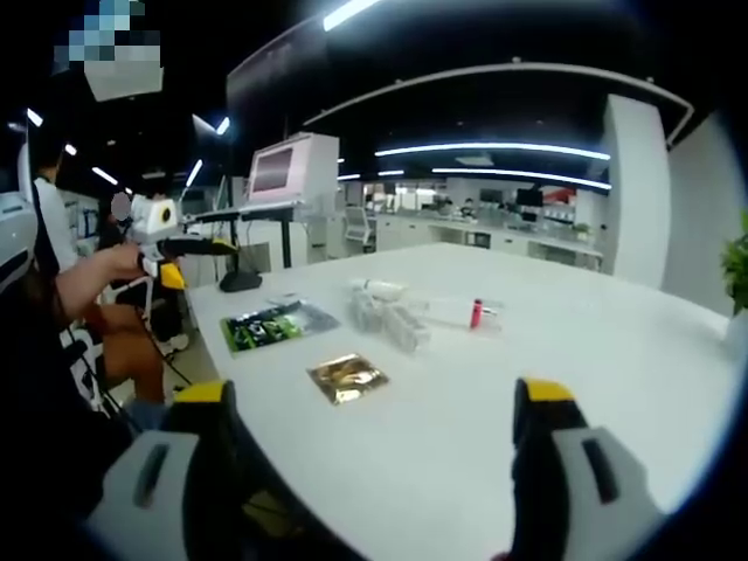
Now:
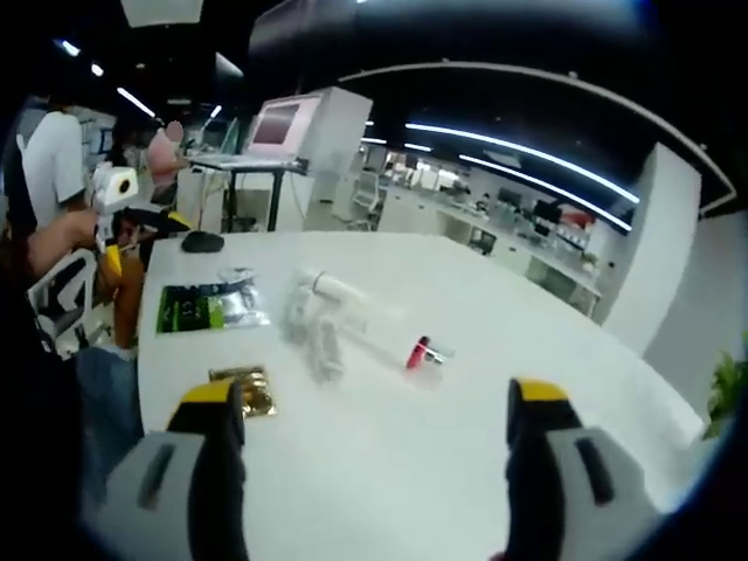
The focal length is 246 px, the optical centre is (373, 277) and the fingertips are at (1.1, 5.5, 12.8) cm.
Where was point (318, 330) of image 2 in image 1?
[393, 314]
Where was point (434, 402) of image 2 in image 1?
[502, 349]
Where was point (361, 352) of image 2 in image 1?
[431, 324]
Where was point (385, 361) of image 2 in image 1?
[452, 326]
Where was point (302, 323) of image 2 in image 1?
[375, 313]
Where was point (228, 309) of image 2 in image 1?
[296, 322]
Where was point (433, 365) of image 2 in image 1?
[490, 319]
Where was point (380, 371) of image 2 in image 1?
[452, 334]
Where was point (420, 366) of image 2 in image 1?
[481, 323]
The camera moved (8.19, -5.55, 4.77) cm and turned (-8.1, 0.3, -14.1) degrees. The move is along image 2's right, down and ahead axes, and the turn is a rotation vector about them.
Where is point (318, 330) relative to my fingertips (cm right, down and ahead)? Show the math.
Match in image 1: (393, 314)
Lens distortion: small
Corrected for the turn = (393, 314) rotated by (8.1, -0.3, 14.1) degrees = (386, 283)
Disparity in x = 386 - 318 = 68 px
Pixels from centre = 386 - 373 = 13 px
Depth = (focal length × move right - pixels from centre × move ahead) / disparity = (246 × 8.19 - 13 × 4.77) / 68 = (2014.74 - 62.01) / 68 = 1952.73 / 68 = 28.7 cm
Right of the camera ≈ -6.6 cm
Down from the camera ≈ 6.4 cm
From the fingertips = (right, down, depth) - fingertips = (-6.6, 6.4, 28.7) - (1.1, 5.5, 12.8) = (-7.7, 0.9, 15.9) cm
Would the fingertips close on that exact spot? no
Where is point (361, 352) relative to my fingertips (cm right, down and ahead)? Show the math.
Match in image 1: (431, 324)
Lens distortion: small
Corrected for the turn = (431, 324) rotated by (8.1, -0.3, 14.1) degrees = (420, 301)
Disparity in x = 420 - 361 = 59 px
Pixels from centre = 420 - 373 = 47 px
Depth = (focal length × move right - pixels from centre × move ahead) / disparity = (246 × 8.19 - 47 × 4.77) / 59 = (2014.74 - 224.19) / 59 = 1790.55 / 59 = 30.3 cm
Right of the camera ≈ -1.4 cm
Down from the camera ≈ 9.6 cm
From the fingertips = (right, down, depth) - fingertips = (-1.4, 9.6, 30.3) - (1.1, 5.5, 12.8) = (-2.5, 4.1, 17.5) cm
Would the fingertips close on that exact spot? no
